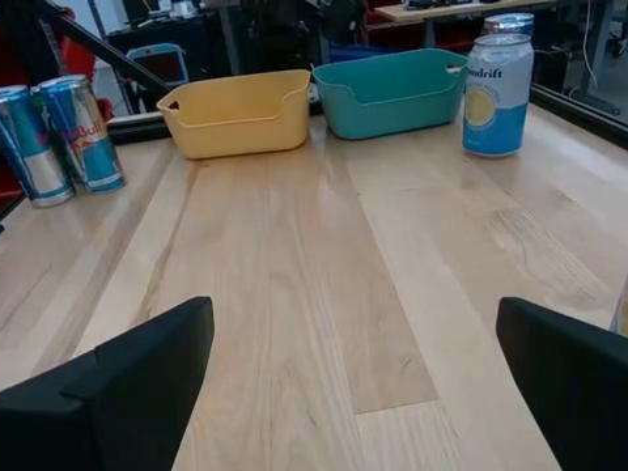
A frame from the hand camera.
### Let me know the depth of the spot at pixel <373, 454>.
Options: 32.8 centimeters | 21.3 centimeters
21.3 centimeters

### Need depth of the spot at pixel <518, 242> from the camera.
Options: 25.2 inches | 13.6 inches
13.6 inches

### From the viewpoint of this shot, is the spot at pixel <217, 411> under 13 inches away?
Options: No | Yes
Yes

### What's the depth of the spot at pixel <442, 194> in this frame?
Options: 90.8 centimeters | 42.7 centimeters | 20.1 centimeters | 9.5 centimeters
42.7 centimeters

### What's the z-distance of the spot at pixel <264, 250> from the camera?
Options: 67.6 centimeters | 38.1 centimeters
38.1 centimeters

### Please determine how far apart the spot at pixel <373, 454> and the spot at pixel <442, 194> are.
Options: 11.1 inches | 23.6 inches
11.1 inches

